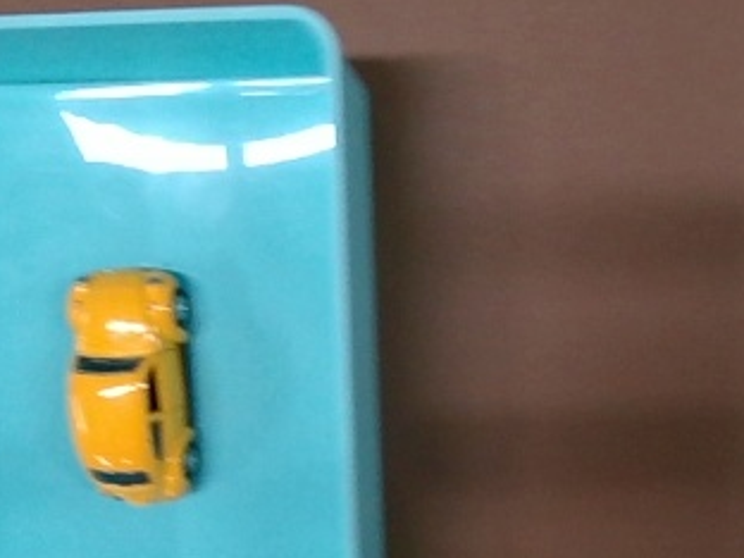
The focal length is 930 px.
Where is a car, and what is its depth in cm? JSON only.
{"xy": [129, 315], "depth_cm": 39.2}
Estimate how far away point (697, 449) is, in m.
0.41
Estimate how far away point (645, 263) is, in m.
0.39
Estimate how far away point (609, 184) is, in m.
0.39
